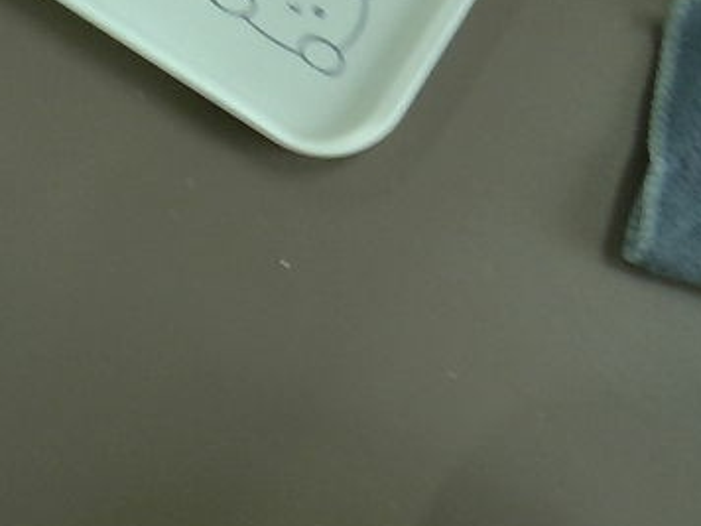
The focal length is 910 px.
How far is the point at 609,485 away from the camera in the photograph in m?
0.346

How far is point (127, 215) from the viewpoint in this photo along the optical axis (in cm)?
34.4

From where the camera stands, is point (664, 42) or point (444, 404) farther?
point (664, 42)

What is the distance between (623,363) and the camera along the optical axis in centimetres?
35.6

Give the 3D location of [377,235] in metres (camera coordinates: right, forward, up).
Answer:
(0.010, 0.354, 0.010)

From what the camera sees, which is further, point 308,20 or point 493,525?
point 308,20

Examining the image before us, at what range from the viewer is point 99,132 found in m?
0.349

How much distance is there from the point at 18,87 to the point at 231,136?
0.084 metres

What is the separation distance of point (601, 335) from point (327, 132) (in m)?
0.131

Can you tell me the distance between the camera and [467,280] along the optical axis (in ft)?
1.164

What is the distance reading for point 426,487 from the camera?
33.8 cm

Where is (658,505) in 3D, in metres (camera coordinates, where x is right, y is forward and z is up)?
(0.116, 0.346, -0.092)

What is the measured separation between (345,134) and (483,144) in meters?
0.055

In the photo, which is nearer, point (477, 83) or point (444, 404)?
point (444, 404)

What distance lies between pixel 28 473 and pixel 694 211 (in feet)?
0.876

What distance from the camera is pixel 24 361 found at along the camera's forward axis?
12.97 inches

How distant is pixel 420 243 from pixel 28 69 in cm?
16.5

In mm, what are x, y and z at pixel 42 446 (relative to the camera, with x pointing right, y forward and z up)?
(-113, 325, -67)

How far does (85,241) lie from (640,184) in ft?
0.712

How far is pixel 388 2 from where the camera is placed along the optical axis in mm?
370

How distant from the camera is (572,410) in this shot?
35.0cm
